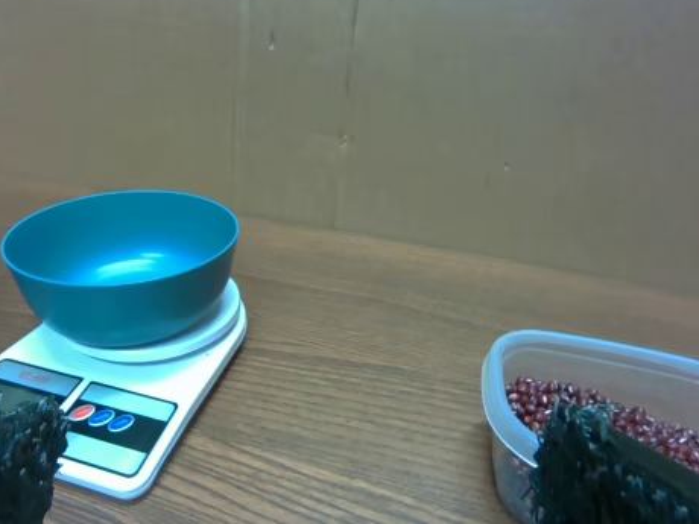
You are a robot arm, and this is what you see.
To tow the blue bowl at (119, 257) closer to the centre of the photo, which side of it should the rope be tied to, right or left?
Answer:
Right.
Hit the blue bowl at (119, 257) sideways toward the nearest side edge of the frame. Which way is that, left or right?
Answer:
Left.
